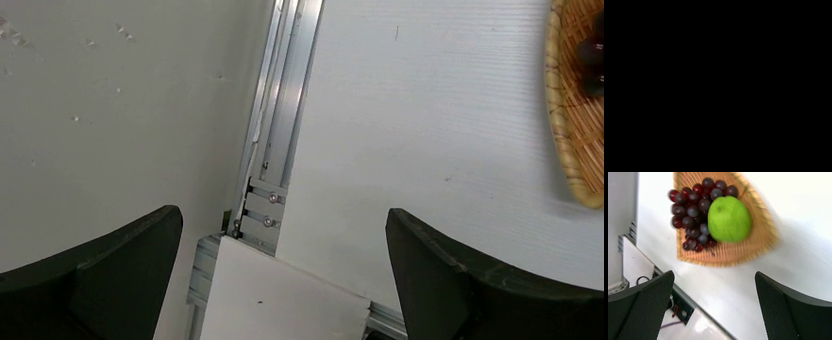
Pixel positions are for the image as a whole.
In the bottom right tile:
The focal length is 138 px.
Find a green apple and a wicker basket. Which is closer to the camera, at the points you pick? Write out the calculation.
Green apple: pixel (729, 218), depth ≈ 19.2 cm
Wicker basket: pixel (741, 252), depth ≈ 26.5 cm
Compare the depths: 19.2 < 26.5
Closer to the camera: green apple
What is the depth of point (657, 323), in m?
0.11
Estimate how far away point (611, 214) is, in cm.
47.1
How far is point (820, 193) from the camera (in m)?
0.19
